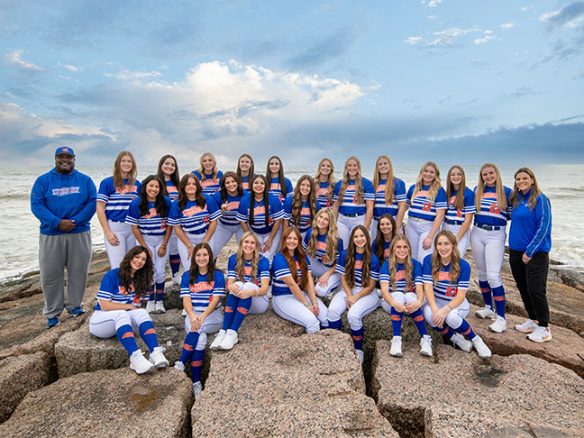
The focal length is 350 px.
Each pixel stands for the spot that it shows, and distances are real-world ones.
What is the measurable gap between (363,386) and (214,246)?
3170mm

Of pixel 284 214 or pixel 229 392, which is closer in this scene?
pixel 229 392

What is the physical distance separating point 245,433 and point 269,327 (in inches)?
73.2

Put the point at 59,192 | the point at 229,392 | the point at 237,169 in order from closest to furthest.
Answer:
1. the point at 229,392
2. the point at 59,192
3. the point at 237,169

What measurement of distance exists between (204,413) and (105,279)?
6.98 ft

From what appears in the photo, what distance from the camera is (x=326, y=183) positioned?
19.3ft

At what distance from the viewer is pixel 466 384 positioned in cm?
333

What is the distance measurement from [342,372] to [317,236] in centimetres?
224

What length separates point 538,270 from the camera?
4.28 m

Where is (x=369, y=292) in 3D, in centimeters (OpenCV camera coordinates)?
(102, 98, 465)

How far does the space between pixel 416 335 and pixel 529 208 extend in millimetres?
2118

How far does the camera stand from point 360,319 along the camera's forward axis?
4325mm

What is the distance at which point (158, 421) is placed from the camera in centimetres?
289

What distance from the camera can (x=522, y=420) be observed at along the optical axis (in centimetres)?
265

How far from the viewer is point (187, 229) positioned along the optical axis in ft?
16.7

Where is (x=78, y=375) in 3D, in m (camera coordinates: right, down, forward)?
(-2.23, 1.64, 3.71)

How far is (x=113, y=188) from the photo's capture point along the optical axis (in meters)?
5.09

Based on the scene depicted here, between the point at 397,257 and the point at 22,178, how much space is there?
172ft

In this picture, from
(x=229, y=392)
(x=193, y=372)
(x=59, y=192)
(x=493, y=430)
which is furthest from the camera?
(x=59, y=192)

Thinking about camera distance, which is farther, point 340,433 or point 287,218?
point 287,218

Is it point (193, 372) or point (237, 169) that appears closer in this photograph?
point (193, 372)

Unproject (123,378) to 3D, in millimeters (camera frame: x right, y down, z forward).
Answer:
(-1706, 1615, 3591)

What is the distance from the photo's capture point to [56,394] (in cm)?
340
